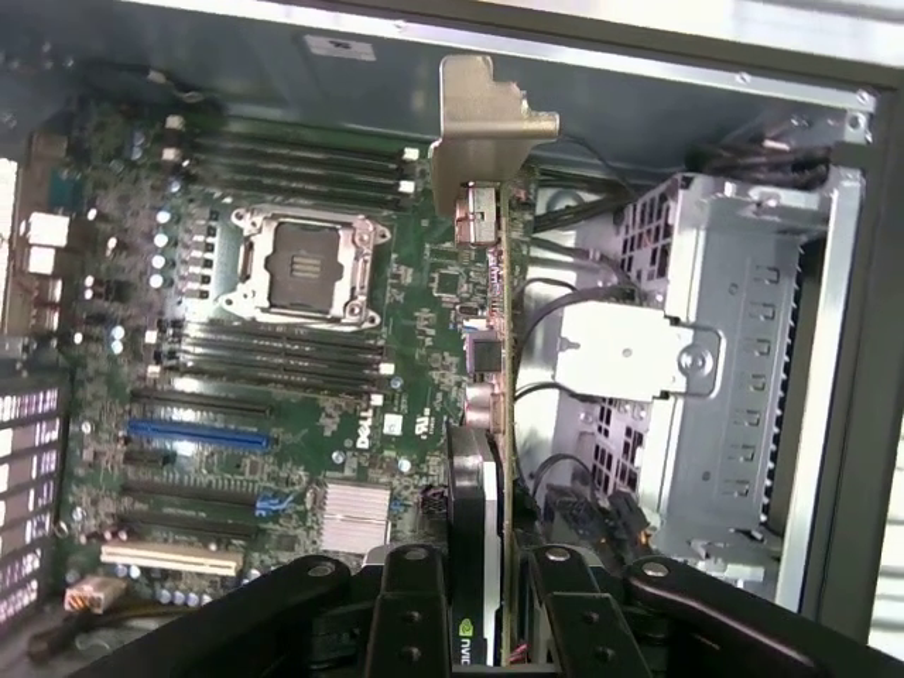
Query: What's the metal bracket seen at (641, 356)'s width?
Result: Approximately 48 millimetres.
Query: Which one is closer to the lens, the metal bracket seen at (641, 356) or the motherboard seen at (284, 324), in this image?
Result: The metal bracket.
